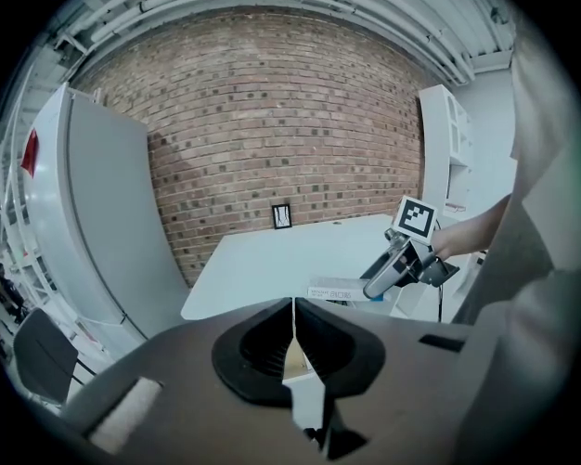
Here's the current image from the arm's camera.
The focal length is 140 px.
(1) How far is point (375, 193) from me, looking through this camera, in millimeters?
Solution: 995 millimeters
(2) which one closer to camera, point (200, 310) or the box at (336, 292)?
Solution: the box at (336, 292)
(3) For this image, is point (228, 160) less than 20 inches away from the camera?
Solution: no
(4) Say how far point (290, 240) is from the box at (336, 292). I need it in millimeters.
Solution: 513 millimeters
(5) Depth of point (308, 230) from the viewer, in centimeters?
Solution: 83.4 centimeters
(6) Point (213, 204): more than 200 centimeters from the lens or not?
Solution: no
